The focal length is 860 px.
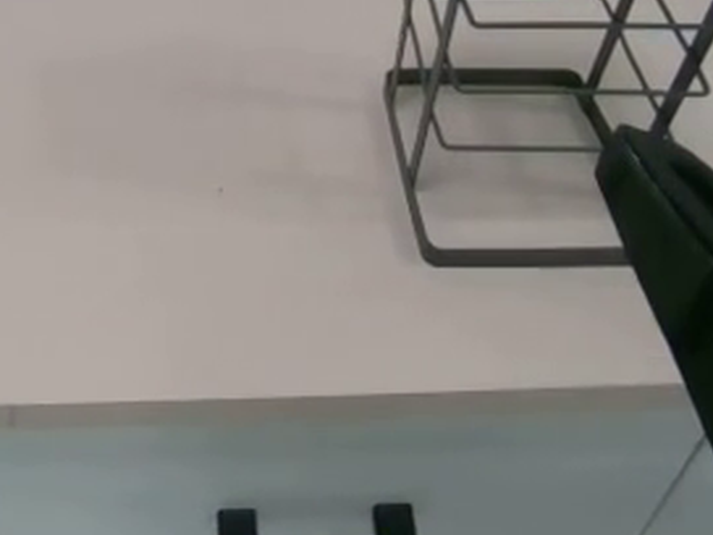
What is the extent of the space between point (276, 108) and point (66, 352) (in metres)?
0.199

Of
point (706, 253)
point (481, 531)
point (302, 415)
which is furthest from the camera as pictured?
point (481, 531)

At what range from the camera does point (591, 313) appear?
0.403 metres

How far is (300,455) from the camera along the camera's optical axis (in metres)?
0.400

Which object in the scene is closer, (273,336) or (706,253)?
(706,253)

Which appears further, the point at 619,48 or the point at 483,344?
the point at 619,48

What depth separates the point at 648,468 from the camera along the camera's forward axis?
1.465 feet

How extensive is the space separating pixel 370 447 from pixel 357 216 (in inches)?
4.35

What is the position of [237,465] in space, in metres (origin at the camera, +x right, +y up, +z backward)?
(-0.056, -0.092, -0.402)

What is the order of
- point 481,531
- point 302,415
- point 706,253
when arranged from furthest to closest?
point 481,531 → point 302,415 → point 706,253

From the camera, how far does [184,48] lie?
51.8 cm

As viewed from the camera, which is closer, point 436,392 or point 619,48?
point 436,392

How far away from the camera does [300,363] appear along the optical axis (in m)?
0.363

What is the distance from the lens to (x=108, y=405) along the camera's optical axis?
1.107ft

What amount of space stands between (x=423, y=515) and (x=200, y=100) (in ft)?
0.835

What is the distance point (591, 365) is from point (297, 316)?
0.409 feet

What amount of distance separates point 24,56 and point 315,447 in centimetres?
29.5

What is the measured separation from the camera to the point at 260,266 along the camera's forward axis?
1.309 ft

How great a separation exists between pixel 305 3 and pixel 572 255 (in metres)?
0.264

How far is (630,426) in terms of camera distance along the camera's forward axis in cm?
41.5

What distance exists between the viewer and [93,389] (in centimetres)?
33.9

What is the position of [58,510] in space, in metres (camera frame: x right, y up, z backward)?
(-0.148, -0.122, -0.417)

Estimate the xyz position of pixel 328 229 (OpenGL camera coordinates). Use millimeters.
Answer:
(-14, 18, -421)
